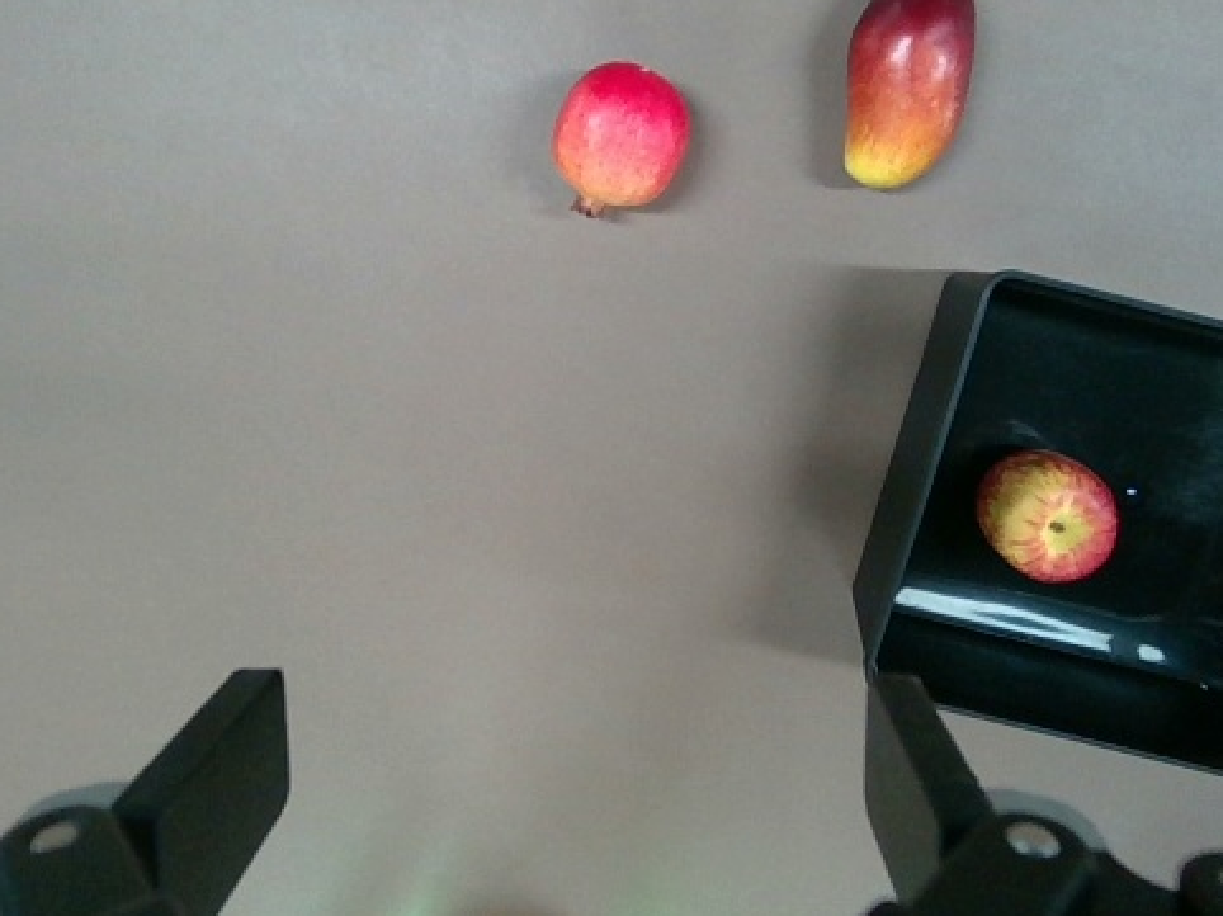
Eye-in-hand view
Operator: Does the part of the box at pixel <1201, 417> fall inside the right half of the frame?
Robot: yes
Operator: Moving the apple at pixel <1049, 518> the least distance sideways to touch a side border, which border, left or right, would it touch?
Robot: right
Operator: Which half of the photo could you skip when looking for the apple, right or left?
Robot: left
